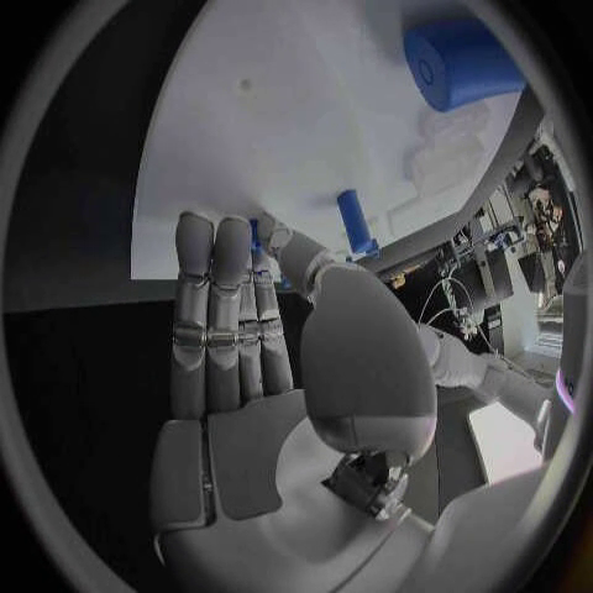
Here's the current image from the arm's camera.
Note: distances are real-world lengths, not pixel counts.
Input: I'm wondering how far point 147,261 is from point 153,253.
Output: 0.015 meters
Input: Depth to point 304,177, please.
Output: 0.100 meters
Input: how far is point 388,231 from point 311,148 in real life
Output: 0.207 meters
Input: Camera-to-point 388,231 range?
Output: 0.229 meters
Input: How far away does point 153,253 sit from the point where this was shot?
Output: 0.113 meters
